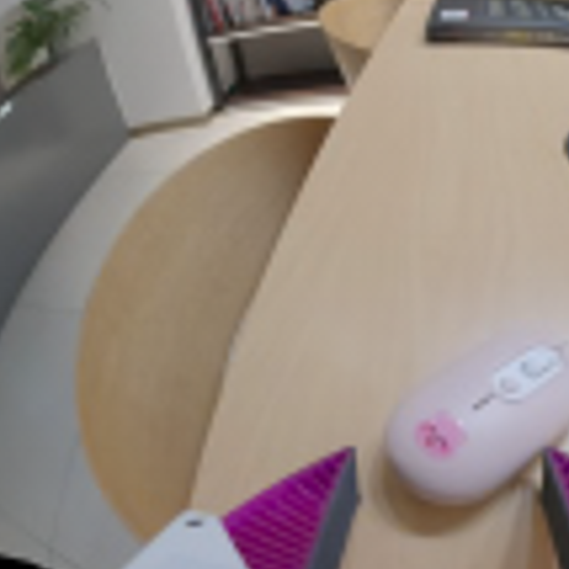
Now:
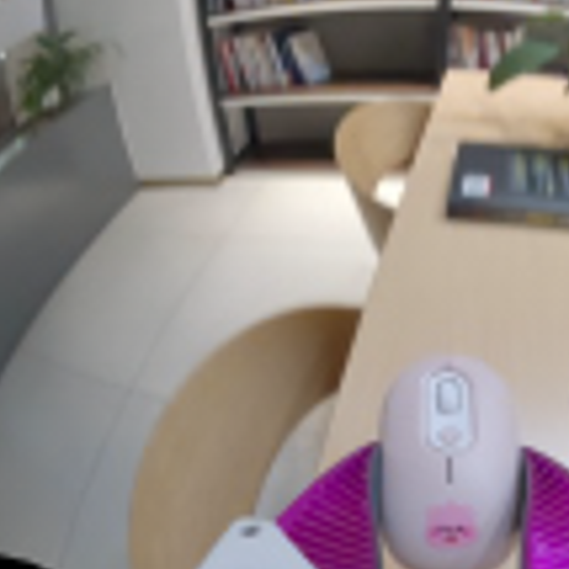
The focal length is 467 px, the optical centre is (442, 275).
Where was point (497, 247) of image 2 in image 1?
[477, 57]
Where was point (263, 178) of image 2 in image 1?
[252, 109]
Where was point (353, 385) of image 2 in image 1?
[332, 151]
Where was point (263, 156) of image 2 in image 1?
[252, 91]
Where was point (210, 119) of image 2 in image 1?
[197, 58]
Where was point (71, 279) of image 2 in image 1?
[67, 228]
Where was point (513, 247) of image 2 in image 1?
[493, 56]
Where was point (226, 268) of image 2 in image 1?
hidden
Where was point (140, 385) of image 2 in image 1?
hidden
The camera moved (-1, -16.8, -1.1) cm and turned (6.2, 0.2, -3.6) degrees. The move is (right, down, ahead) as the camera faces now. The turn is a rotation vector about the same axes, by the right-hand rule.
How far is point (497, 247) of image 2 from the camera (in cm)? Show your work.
Match in image 1: (477, 57)
Lens distortion: too large to triangulate
Depth ≈ 55.5 cm
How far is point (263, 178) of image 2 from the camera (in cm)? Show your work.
Match in image 1: (252, 109)
Lens distortion: too large to triangulate
Depth ≈ 226.3 cm
